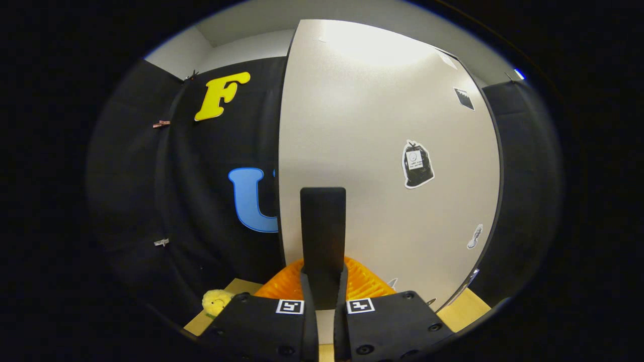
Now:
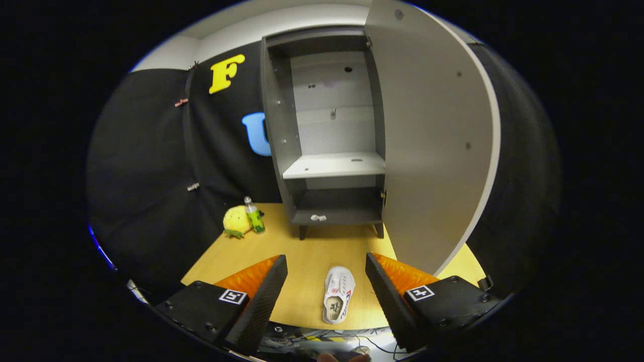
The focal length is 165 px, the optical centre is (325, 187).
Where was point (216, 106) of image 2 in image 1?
[199, 143]
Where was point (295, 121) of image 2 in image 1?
hidden
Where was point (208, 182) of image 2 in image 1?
[180, 240]
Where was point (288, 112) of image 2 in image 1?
hidden
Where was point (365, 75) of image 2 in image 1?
hidden
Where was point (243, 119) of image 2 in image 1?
[231, 173]
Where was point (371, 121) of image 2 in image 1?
hidden
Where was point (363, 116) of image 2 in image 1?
hidden
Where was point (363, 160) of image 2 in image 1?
hidden
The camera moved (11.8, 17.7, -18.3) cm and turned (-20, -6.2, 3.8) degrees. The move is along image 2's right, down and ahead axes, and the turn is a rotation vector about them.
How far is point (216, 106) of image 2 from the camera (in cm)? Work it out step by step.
Match in image 1: (199, 143)
Lens distortion: too large to triangulate
Depth by eye ≈ 71.8 cm
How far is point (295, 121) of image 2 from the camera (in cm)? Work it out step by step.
Match in image 1: hidden, so can't triangulate
Depth by eye ≈ 66.7 cm
